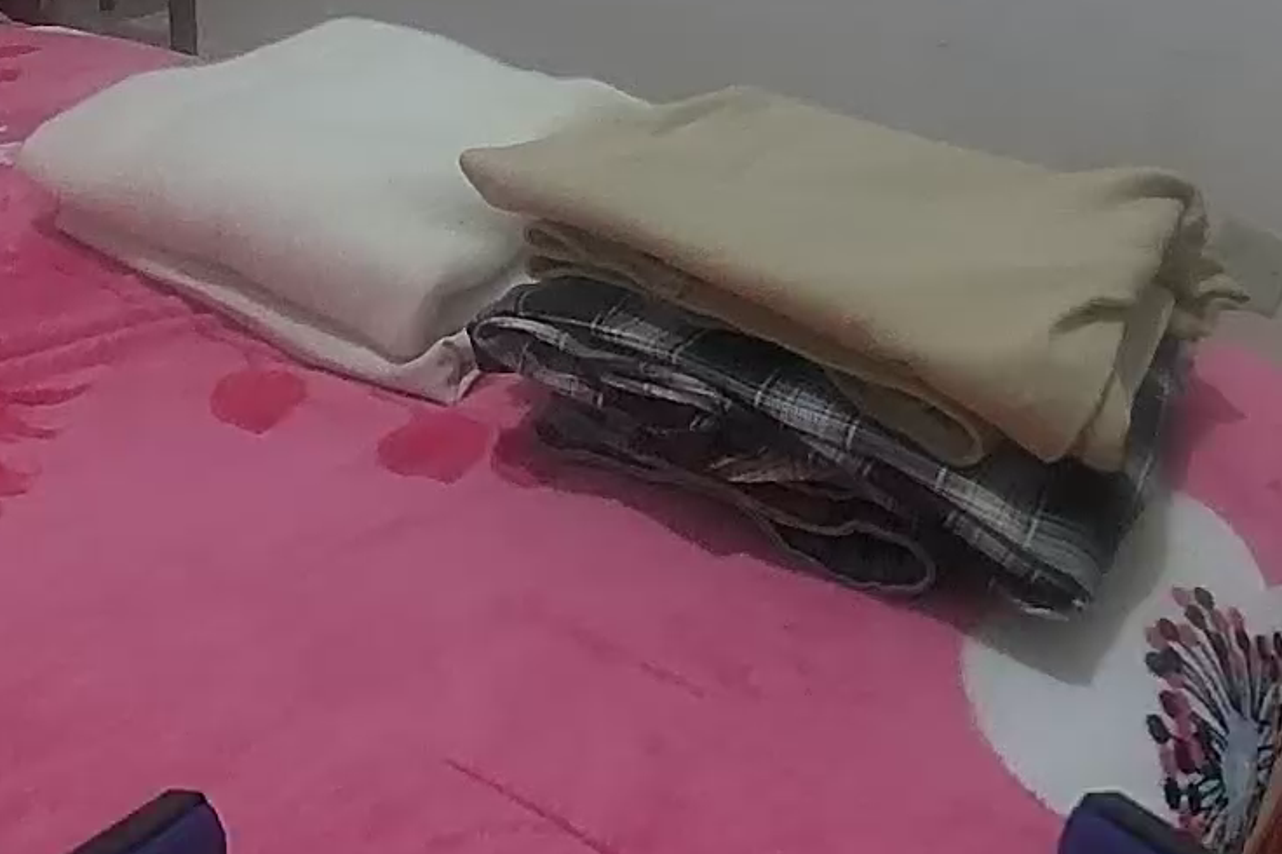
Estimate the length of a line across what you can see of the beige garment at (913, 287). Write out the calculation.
Physical span ~ 25.1 cm
Edge pixels: (494, 202), (1163, 338)
Span in the image = sqrt((1163 - 494)**2 + (338 - 202)**2) = 683 px
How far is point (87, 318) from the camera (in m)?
0.582
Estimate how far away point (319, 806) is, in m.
0.352
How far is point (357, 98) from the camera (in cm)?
63.7
